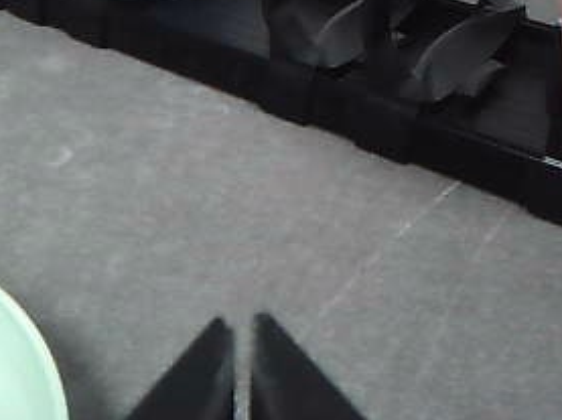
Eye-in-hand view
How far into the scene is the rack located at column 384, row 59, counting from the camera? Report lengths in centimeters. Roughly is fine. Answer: 36
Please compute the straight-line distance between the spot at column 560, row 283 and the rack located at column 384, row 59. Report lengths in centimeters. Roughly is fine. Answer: 11
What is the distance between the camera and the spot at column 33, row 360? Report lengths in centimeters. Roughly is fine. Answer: 25
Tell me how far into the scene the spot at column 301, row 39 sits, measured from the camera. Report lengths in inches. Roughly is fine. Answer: 15
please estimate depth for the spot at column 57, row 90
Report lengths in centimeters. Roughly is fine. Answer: 41
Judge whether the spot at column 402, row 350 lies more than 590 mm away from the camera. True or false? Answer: False
